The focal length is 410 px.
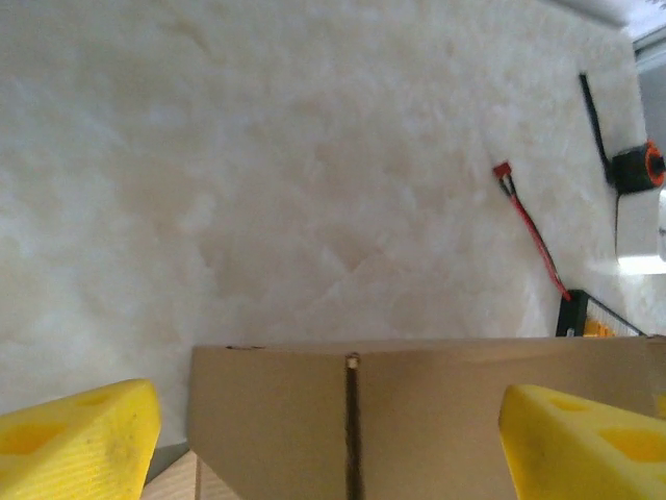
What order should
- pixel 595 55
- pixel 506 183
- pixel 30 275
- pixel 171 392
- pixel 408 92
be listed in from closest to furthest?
pixel 30 275 < pixel 171 392 < pixel 408 92 < pixel 506 183 < pixel 595 55

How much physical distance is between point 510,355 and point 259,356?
8.2cm

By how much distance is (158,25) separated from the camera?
0.23 metres

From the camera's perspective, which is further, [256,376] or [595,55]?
[595,55]

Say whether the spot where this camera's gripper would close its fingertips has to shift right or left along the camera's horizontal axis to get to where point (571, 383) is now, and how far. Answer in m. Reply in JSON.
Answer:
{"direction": "right", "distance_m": 0.082}

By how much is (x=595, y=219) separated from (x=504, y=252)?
172 millimetres

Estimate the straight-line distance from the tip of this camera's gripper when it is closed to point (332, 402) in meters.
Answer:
0.004

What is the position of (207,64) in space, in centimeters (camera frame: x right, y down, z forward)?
(-7.0, -11.1, 23.9)

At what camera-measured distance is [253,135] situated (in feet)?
0.82

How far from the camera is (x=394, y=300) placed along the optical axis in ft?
0.96

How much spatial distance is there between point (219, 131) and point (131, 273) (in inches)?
3.71

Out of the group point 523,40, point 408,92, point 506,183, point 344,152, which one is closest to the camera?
point 344,152

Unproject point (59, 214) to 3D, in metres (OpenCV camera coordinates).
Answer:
(-0.128, -0.019, 0.194)

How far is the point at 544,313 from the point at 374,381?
0.35 m

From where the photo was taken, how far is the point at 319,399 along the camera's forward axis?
102 millimetres

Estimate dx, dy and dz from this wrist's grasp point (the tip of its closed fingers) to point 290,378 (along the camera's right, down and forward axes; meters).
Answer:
(-0.011, 0.002, 0.024)

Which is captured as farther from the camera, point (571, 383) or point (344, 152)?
point (344, 152)

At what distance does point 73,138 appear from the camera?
20.0 centimetres

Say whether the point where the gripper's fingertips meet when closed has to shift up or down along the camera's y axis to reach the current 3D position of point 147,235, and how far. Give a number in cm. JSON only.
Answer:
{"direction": "up", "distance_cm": 4.3}

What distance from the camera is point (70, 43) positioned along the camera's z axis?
20.3 centimetres

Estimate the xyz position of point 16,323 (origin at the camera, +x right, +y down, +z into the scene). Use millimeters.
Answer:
(-139, 31, 182)

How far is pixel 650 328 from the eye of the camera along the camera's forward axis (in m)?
0.49

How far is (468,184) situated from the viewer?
34.6 centimetres

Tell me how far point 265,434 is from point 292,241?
144 mm

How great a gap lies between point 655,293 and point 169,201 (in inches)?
22.84

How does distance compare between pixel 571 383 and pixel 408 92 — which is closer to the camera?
pixel 571 383

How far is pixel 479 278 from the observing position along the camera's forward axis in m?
0.34
